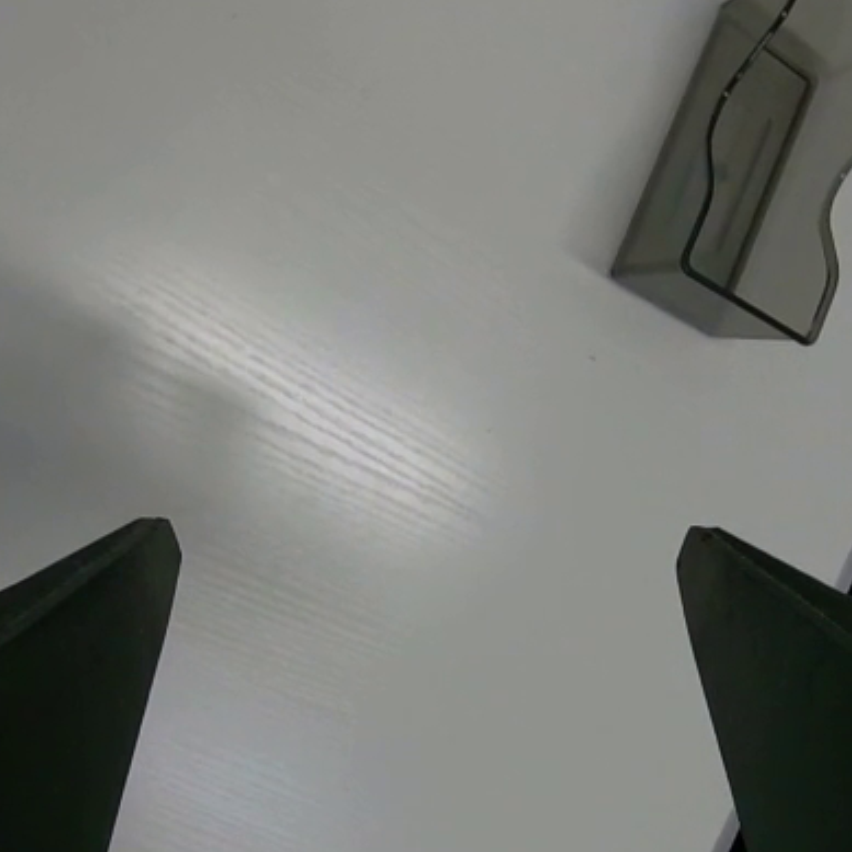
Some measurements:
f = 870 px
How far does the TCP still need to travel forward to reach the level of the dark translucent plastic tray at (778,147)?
Approximately 31.9 cm.
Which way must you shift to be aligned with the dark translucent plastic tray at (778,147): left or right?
For the dark translucent plastic tray at (778,147), it's right.
